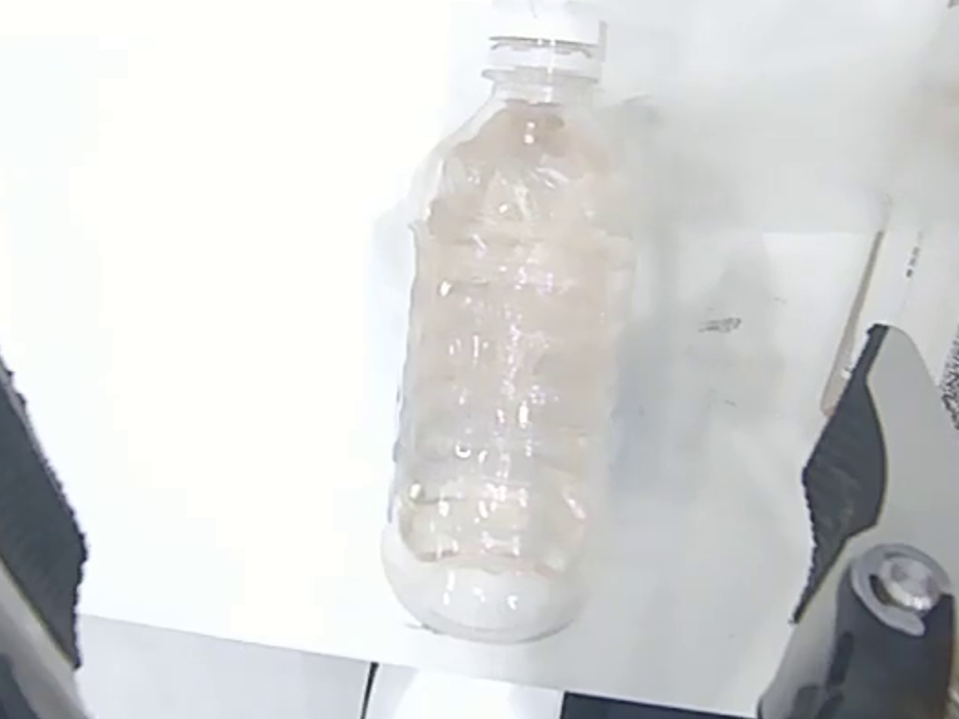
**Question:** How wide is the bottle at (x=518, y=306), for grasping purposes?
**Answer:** About 5.7 cm.

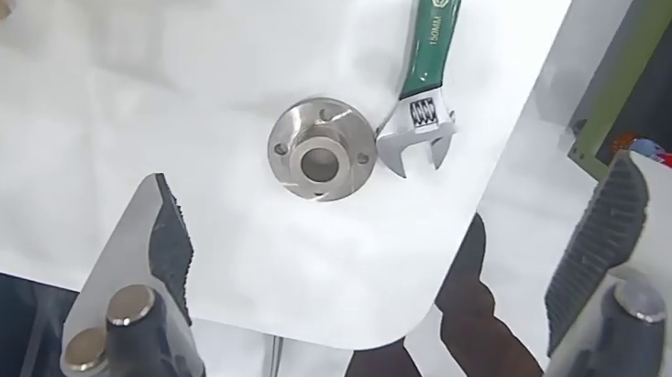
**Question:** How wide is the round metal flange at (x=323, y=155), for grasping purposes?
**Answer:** About 5.5 cm.

